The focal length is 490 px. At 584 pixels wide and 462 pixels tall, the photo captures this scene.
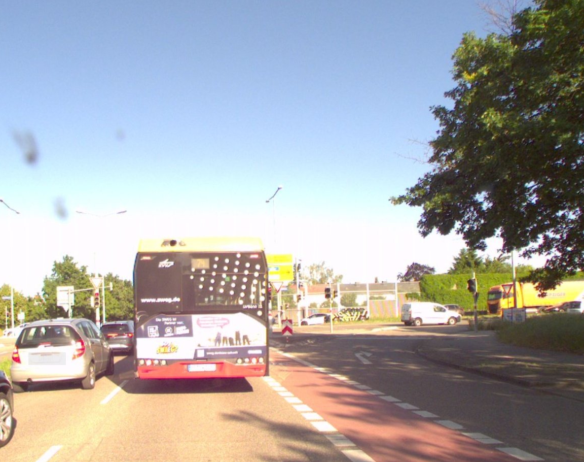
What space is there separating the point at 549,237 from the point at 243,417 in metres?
15.7

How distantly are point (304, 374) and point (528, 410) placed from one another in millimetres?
5408

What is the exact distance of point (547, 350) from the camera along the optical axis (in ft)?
53.8

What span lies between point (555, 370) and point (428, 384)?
3.07 m

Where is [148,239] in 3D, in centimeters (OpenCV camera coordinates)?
(-274, 13, 906)

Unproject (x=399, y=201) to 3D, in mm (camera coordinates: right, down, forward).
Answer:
(2942, -749, 15621)

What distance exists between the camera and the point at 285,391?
961 cm

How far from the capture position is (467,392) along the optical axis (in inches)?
389

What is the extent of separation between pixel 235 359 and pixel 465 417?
383cm

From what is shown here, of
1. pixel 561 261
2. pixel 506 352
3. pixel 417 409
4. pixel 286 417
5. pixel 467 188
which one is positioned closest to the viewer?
pixel 286 417

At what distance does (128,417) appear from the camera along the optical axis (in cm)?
684

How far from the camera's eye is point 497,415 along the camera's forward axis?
7688mm

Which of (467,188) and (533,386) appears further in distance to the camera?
(467,188)

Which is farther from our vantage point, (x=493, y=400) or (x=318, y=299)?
(x=318, y=299)

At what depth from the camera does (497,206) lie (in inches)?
622

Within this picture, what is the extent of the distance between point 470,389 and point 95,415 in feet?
24.0

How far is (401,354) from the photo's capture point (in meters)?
18.4

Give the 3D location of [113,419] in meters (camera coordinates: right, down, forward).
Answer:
(-2.67, 2.75, 6.73)

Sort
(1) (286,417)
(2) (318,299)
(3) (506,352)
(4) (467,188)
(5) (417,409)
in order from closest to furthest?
1. (1) (286,417)
2. (5) (417,409)
3. (4) (467,188)
4. (3) (506,352)
5. (2) (318,299)

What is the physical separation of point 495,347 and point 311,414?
43.5 feet

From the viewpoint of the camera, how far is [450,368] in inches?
554

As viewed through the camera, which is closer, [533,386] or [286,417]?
[286,417]

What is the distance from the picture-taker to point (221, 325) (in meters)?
8.96
